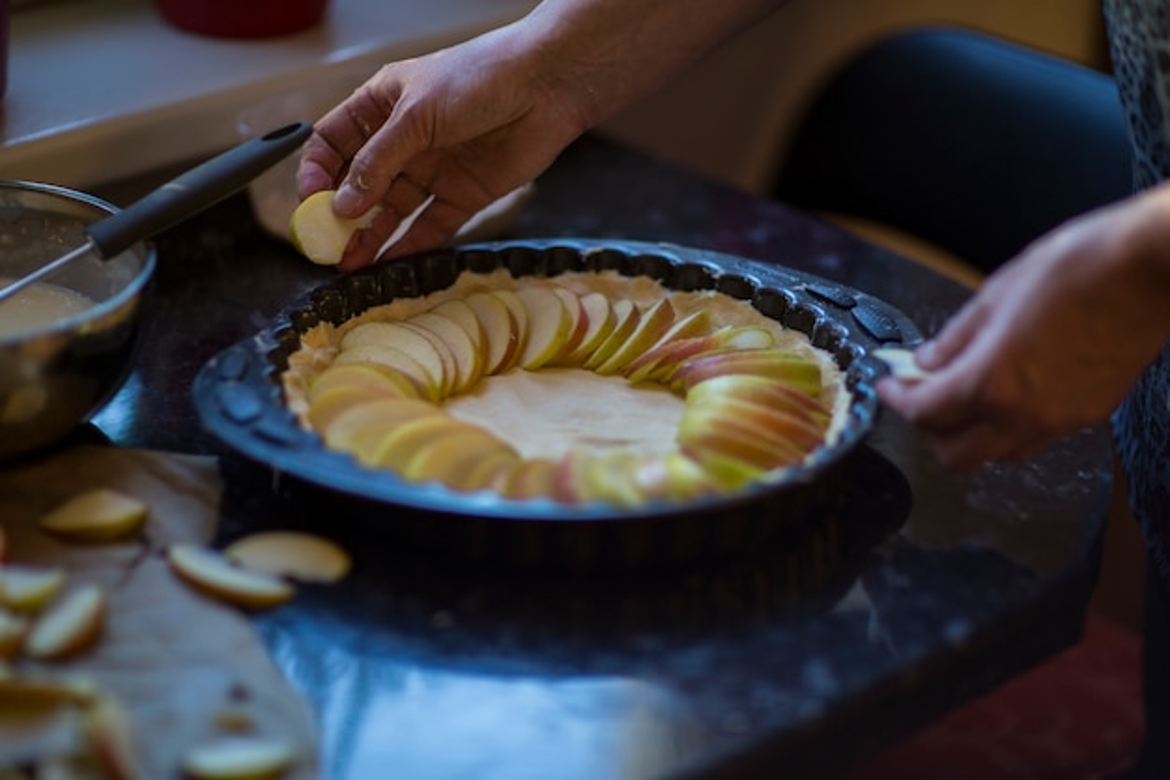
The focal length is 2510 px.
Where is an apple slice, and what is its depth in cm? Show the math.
Pixel: (754, 367)
Edges: (677, 369), (819, 369)
Size in the image = 819 - 677 = 142 px
Physical size ~ 6.7 cm
Distance from the camera = focal length * physical size / size in the image = 2510 * 6.7 / 142 = 118.4 cm
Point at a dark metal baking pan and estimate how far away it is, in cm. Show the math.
Pixel: (546, 520)
Edges: (199, 408), (877, 403)
Size in the image = sqrt((877 - 199)**2 + (408 - 403)**2) = 678 px
Physical size ~ 30.0 cm
Distance from the camera = focal length * physical size / size in the image = 2510 * 30.0 / 678 = 111.1 cm
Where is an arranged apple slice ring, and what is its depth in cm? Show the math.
Pixel: (589, 333)
Edges: (305, 382), (843, 393)
Size in the image = sqrt((843 - 305)**2 + (393 - 382)**2) = 538 px
Physical size ~ 25.2 cm
Distance from the camera = focal length * physical size / size in the image = 2510 * 25.2 / 538 = 117.6 cm
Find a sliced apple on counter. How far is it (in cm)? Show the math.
Pixel: (227, 578)
Edges: (167, 554), (286, 599)
Size in the image = sqrt((286 - 167)**2 + (599 - 554)**2) = 127 px
Physical size ~ 5.4 cm
Distance from the camera = focal length * physical size / size in the image = 2510 * 5.4 / 127 = 106.7 cm
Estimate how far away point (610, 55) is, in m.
1.299
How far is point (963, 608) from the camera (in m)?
1.089
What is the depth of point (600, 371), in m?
1.225
